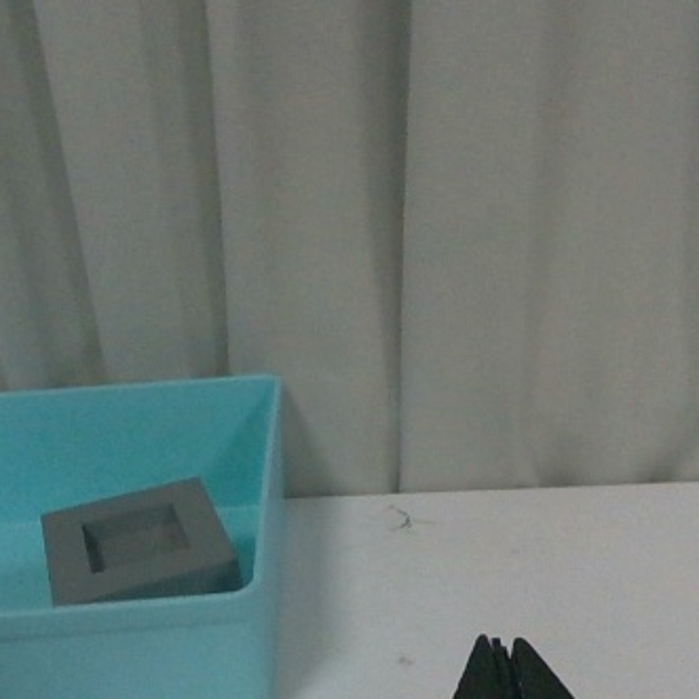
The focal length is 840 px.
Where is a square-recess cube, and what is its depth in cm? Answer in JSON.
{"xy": [153, 541], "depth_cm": 45.8}
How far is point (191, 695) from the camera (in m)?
0.402
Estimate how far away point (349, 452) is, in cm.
60.8
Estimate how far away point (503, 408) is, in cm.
58.6
